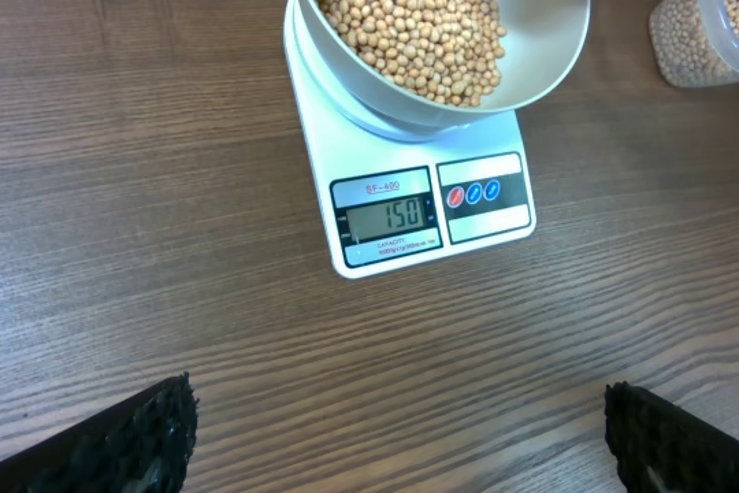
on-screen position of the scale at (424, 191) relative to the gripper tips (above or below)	above
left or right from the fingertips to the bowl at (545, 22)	right
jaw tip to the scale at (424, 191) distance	21.1 centimetres
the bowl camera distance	27.5 centimetres
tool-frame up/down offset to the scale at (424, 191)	2.4 centimetres down
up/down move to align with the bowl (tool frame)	7.7 centimetres up
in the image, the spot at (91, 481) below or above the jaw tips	below
